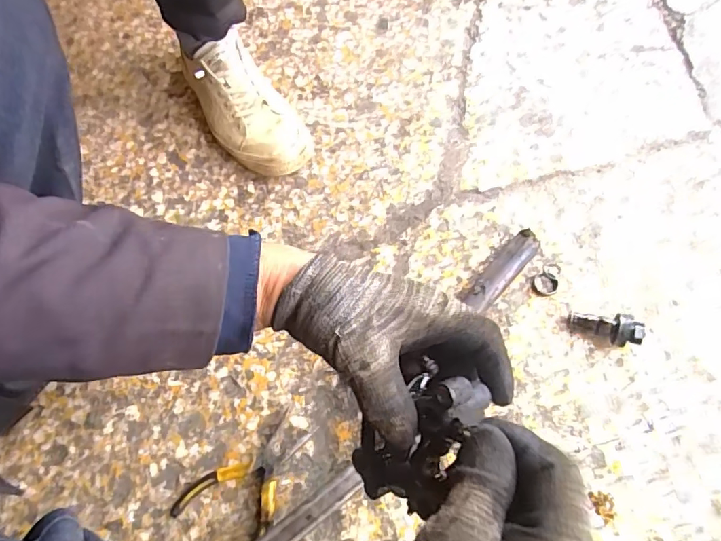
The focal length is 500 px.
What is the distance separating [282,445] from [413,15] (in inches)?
24.49

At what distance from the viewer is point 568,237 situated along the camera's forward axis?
1.937 ft

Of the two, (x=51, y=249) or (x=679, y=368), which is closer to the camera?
(x=51, y=249)

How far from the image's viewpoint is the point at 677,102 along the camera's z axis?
0.657 meters

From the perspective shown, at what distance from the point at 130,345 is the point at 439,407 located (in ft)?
0.553

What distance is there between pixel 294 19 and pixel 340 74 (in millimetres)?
133

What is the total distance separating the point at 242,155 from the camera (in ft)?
2.048

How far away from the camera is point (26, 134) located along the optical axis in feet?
1.029

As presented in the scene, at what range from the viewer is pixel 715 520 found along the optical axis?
18.53 inches

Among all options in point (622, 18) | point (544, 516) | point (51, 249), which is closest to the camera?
point (544, 516)

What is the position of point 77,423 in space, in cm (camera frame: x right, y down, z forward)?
(-30.2, 16.3, 53.0)

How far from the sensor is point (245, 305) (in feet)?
0.904

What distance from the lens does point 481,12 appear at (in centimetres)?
73.8

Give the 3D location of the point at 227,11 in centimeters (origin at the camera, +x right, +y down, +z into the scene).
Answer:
(-14.4, -28.0, 53.8)

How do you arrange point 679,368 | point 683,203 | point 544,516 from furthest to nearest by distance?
point 683,203 → point 679,368 → point 544,516

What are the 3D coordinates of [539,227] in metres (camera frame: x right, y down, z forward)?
(0.214, -0.051, 0.594)

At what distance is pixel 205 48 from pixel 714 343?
26.10 inches

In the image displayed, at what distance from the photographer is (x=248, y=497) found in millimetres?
497

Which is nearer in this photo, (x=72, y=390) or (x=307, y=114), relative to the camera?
(x=72, y=390)

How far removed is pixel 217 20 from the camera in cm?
53.2

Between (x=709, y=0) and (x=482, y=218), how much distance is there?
1.678 feet

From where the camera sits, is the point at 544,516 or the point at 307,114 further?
the point at 307,114

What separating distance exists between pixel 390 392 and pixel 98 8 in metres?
0.814
